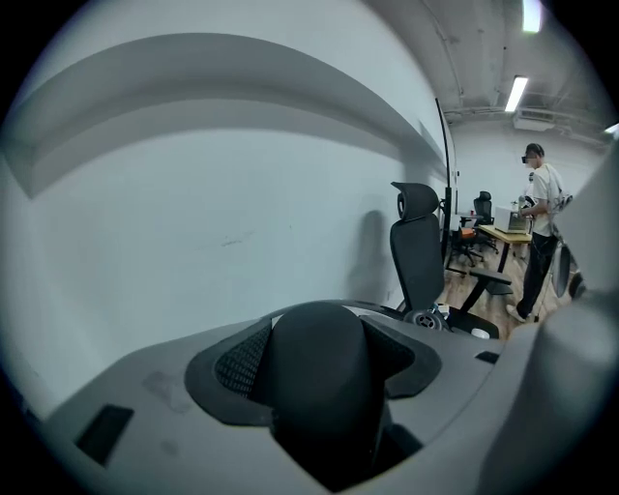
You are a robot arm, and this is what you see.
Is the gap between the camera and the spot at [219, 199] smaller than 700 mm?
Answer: Yes.
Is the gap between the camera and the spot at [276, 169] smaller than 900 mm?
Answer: Yes.
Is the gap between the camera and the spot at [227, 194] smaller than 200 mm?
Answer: No.
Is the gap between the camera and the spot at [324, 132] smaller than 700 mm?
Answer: Yes.
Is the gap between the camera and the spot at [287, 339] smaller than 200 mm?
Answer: Yes.
